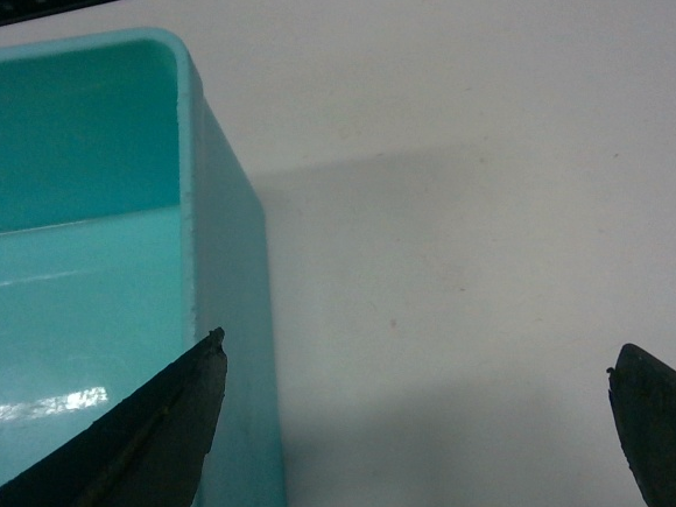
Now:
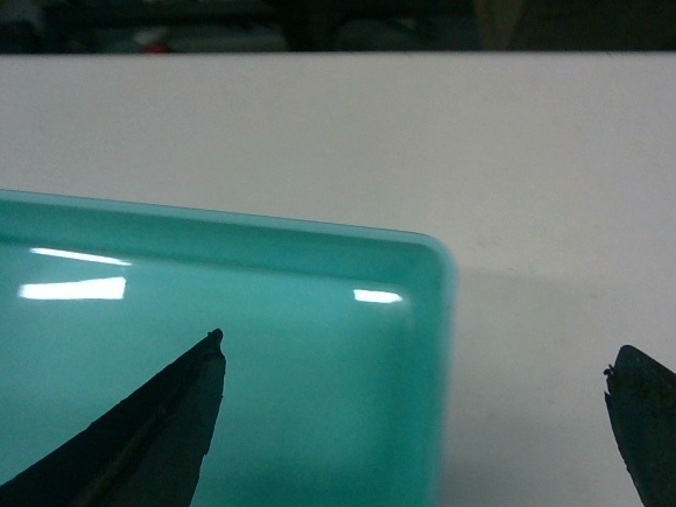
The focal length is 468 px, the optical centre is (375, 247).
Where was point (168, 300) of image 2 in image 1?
[47, 312]
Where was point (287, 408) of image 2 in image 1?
hidden
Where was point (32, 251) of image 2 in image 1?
out of view
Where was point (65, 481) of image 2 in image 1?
on the gripper
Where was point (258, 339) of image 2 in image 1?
[149, 332]
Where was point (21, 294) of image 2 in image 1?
out of view
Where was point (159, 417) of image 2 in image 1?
on the gripper
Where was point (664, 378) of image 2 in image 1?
on the gripper
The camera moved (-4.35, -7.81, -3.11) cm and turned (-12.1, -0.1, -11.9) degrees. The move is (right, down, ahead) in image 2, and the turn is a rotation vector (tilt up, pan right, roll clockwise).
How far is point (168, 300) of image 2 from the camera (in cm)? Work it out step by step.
Match in image 1: (47, 312)
Lens distortion: small
Corrected for the turn = (47, 312) rotated by (12.1, 0.1, 11.9) degrees = (49, 144)
Disparity in y = 144 - 300 = -156 px
Pixels from centre = 144 - 247 = -103 px
Depth = (focal length · move down - pixels from centre · move ahead) / disparity = (468 · (-7.81) - (-103) · (-3.11)) / (-156) = (-3655.08 - 320.33) / (-156) = -3975.41 / (-156) = 25.5 cm
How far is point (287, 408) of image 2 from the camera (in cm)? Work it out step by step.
Match in image 1: hidden, so can't triangulate
Depth by eye ≈ 24.4 cm
